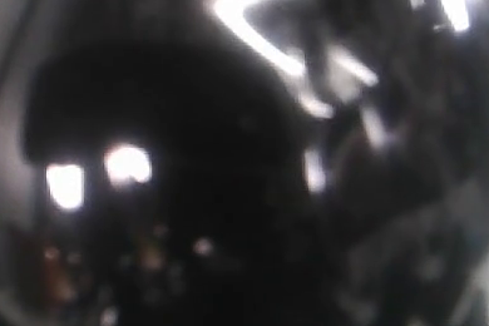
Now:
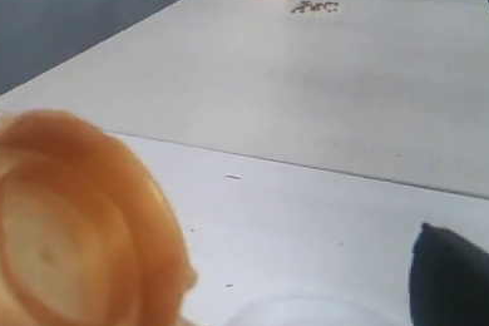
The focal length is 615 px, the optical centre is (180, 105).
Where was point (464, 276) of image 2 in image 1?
on the gripper
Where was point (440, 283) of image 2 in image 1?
on the gripper
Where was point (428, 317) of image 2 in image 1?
on the gripper
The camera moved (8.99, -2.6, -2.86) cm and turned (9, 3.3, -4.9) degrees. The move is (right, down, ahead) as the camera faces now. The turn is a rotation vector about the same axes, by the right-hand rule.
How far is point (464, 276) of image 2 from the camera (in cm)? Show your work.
In image 1: it moves with the camera, so can't triangulate
Depth ≈ 9.9 cm
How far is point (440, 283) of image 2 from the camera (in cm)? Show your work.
In image 1: it moves with the camera, so can't triangulate
Depth ≈ 10.8 cm
